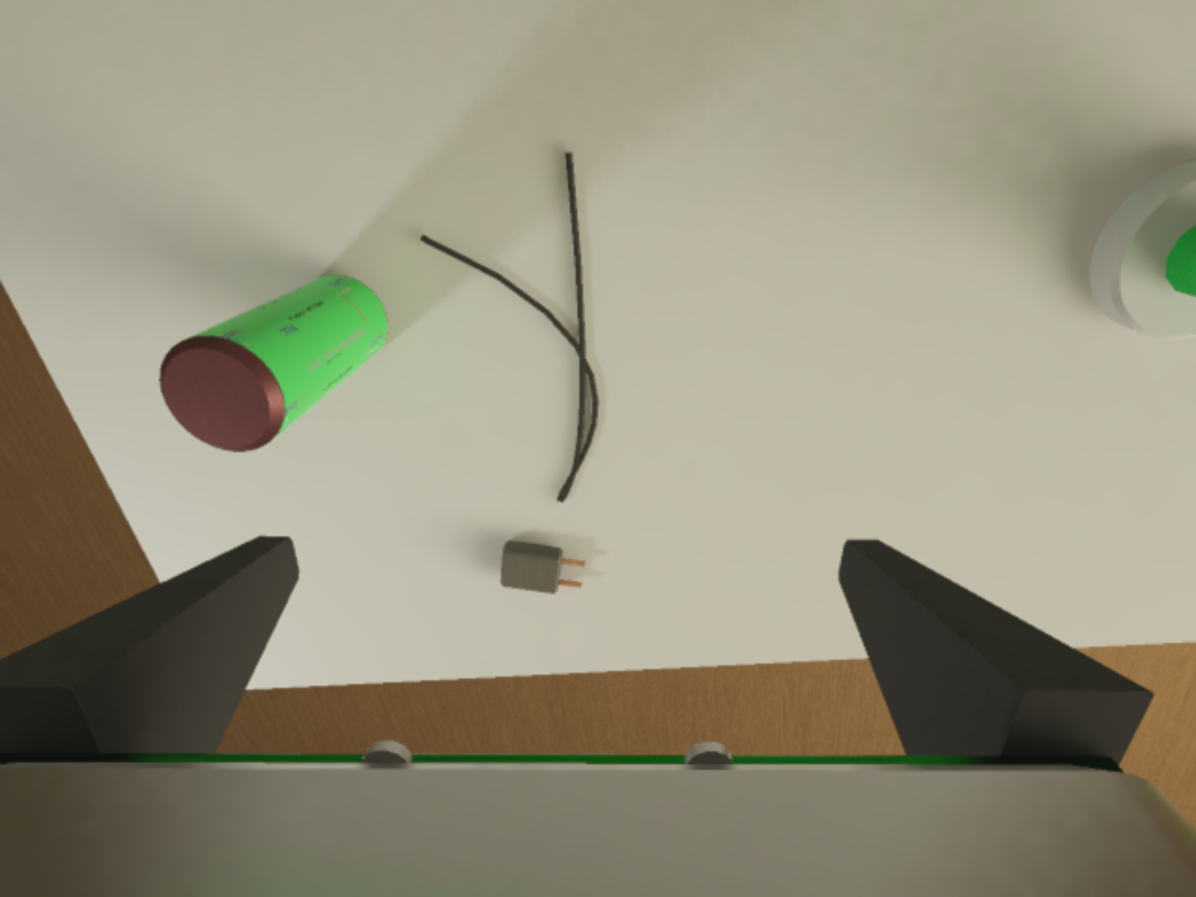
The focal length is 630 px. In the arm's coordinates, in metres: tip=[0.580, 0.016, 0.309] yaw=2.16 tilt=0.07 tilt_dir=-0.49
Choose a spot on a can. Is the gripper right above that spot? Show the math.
Can: pixel (271, 363)
Spot straight below the gripper: (614, 276)
Offset right in the picture ≈ -0.140 m
Offset up in the picture ≈ -0.013 m
Picture right, in the arm's axes = (cos(yaw), sin(yaw)) = (cos(2.16), sin(2.16)) = (-0.556, 0.831)
Picture up, in the arm's axes = (-sin(yaw), cos(yaw)) = (-0.831, -0.556)
Move = offset right × picture right + offset up × picture up = -0.140 × (-0.556, 0.831) + (-0.013) × (-0.831, -0.556) = (0.089, -0.109) m
Target = tip + move = (0.580, 0.016) + (0.089, -0.109) = (0.669, -0.093) m
Length of the move = √(0.089² + (-0.109)²) = 0.141 m
Lined up (within 0.02 m)? 0.141 ≥ 0.02, so no
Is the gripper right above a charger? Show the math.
Charger: pixel (535, 567)
Spot straight below the gripper: (614, 276)
Offset right in the picture ≈ -0.052 m
Offset up in the picture ≈ -0.198 m
Picture right, in the arm's axes = (cos(yaw), sin(yaw)) = (cos(2.16), sin(2.16)) = (-0.556, 0.831)
Picture up, in the arm's axes = (-sin(yaw), cos(yaw)) = (-0.831, -0.556)
Move = offset right × picture right + offset up × picture up = -0.052 × (-0.556, 0.831) + (-0.198) × (-0.831, -0.556) = (0.193, 0.067) m
Target = tip + move = (0.580, 0.016) + (0.193, 0.067) = (0.773, 0.083) m
Length of the move = √(0.193² + 0.067²) = 0.204 m
Lined up (within 0.02 m)? 0.204 ≥ 0.02, so no
